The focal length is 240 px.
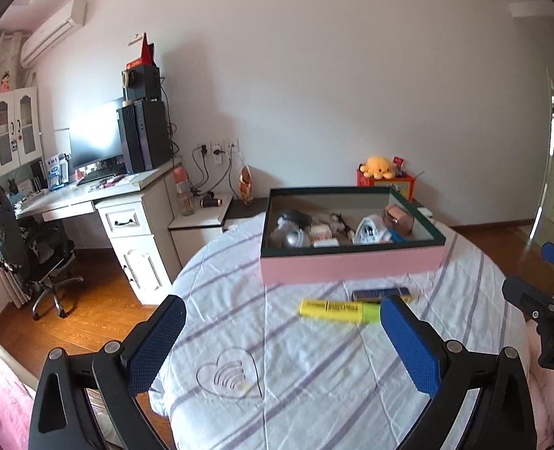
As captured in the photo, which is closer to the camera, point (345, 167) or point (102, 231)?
point (345, 167)

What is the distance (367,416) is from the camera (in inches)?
5.65

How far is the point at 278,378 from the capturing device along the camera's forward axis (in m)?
0.194

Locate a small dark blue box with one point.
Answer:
(380, 293)

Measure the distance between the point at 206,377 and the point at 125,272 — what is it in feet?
3.898

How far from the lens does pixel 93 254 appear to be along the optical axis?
1692 mm

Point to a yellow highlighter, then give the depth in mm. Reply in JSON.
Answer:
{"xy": [334, 310], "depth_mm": 256}

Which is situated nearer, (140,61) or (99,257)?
(140,61)

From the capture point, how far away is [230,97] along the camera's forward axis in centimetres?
121.7

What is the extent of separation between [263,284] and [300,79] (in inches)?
49.99

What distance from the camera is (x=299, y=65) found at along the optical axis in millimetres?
1136

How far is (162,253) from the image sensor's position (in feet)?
3.522

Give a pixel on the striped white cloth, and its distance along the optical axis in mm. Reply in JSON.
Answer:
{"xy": [306, 378], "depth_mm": 191}

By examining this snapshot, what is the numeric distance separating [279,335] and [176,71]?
1.505 m

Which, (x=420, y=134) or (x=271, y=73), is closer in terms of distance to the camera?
(x=271, y=73)

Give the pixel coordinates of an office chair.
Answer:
(38, 245)

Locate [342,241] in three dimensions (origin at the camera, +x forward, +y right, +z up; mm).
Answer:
(388, 110, -28)

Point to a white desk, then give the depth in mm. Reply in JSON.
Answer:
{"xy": [96, 195], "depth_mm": 882}

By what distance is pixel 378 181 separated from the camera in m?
1.236

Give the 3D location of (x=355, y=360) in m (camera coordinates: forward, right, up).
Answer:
(0.203, 0.080, -0.139)

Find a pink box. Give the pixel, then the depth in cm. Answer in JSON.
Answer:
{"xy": [350, 264], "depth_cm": 30.6}

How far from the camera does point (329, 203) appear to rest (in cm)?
51.3

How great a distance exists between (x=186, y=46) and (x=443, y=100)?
1740 millimetres
